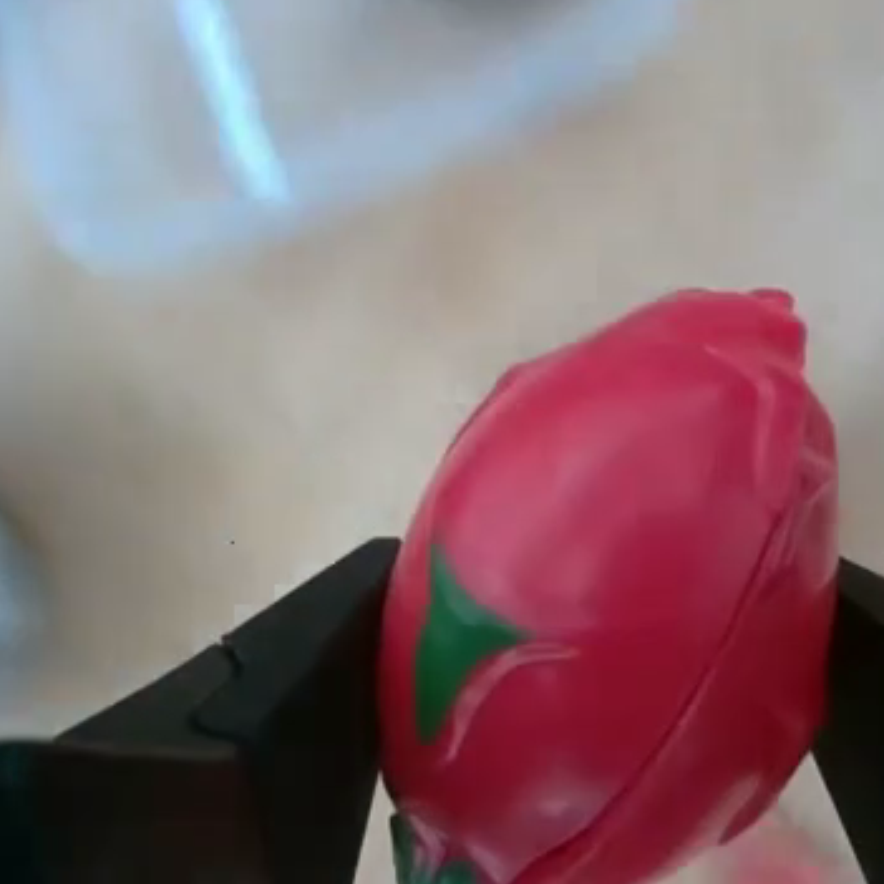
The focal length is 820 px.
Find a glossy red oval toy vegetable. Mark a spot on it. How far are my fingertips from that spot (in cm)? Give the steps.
Where the fingertips would meet: pixel (598, 583), depth ≈ 11.0 cm
Glossy red oval toy vegetable: pixel (613, 588), depth ≈ 7.2 cm
Forward = object depth - fingertip depth = 7.2 - 11.0 = -3.8 cm
Right of the fingertips ≈ -0.2 cm
Down from the fingertips ≈ -0.6 cm
Straight-line distance = sqrt(forward^2 + right^2 + down^2) = sqrt((-3.8)^2 + (-0.2)^2 + (-0.6)^2) = 3.9 cm
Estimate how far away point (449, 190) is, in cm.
24.5
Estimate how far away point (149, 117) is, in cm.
27.2
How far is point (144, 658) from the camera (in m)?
0.279
